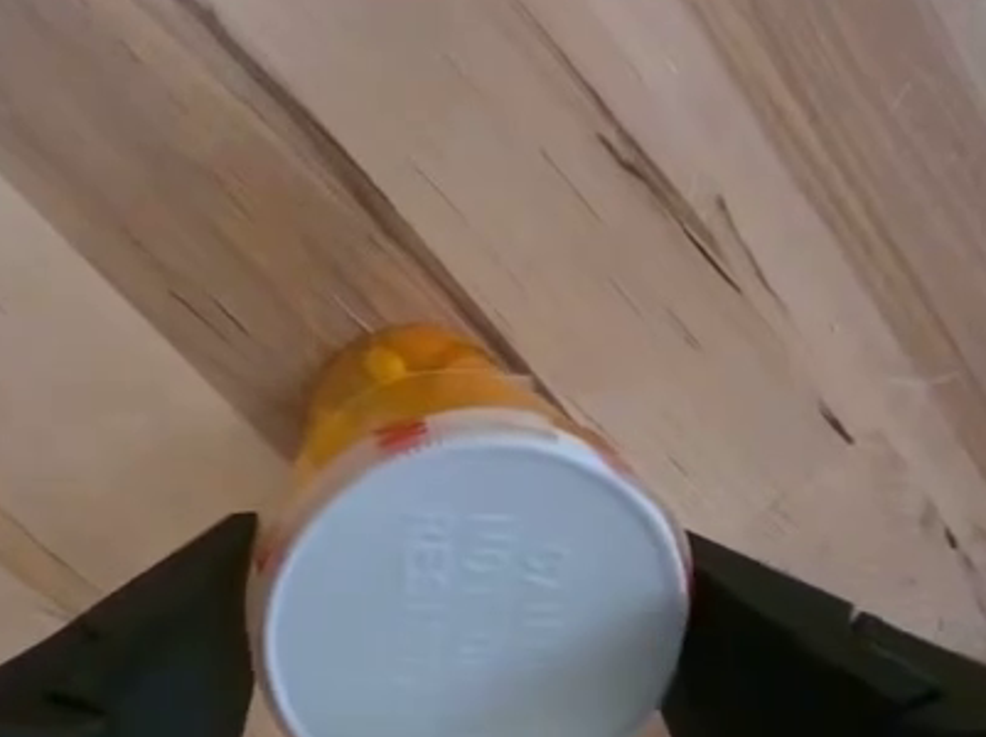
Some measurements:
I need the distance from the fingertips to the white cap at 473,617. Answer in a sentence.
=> From the fingertips, the distance to the white cap at 473,617 comes to 1.1in.
